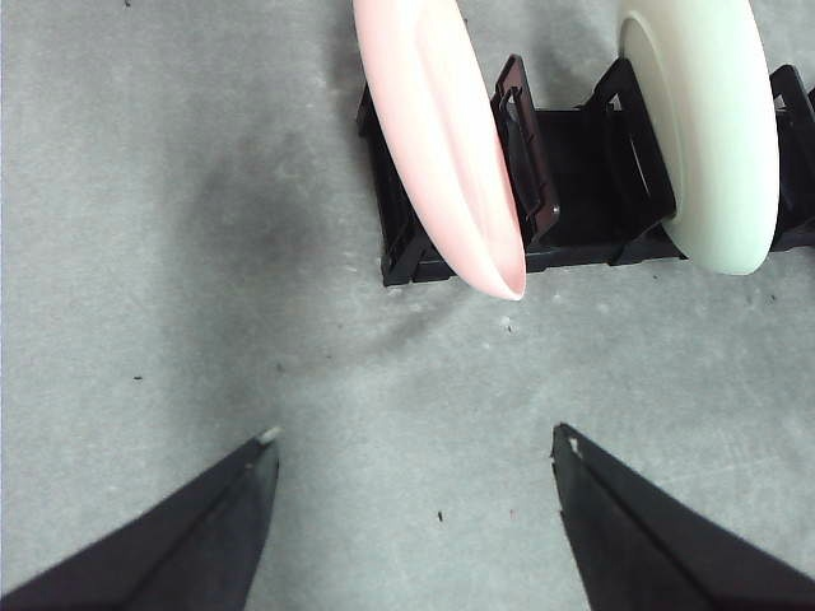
### What lateral offset separates the pink plate near x=439, y=141 from the gripper's fingertips?
0.007 meters to the right.

### In which lateral direction, left or right, does the green plate near x=713, y=127 sit relative to the gripper?
Right.

### How far does the hand have to reach forward to get level with the pink plate near x=439, y=141?
0.122 meters.

